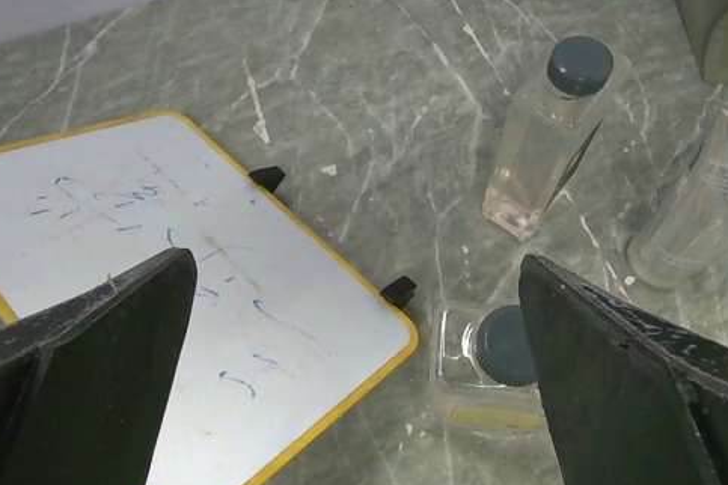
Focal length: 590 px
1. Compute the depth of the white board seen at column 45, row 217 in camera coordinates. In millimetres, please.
384 millimetres.
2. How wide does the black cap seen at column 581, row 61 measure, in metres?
0.035 metres.
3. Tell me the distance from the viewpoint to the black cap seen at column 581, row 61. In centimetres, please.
33.8 centimetres.
